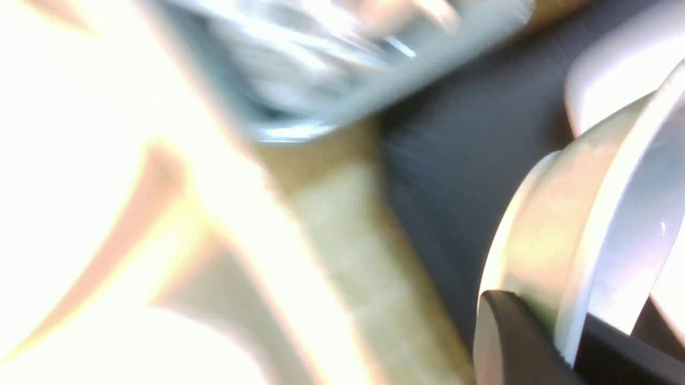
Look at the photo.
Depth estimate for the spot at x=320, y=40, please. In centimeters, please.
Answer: Approximately 36.1 cm
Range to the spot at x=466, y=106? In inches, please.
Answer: Approximately 15.9 in
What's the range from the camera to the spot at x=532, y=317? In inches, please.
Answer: Approximately 3.9 in
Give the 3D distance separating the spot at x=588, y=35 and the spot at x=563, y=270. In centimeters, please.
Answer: Approximately 40.3 cm
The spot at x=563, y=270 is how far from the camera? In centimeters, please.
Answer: Approximately 9.5 cm
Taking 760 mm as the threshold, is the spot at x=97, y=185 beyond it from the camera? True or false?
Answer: False
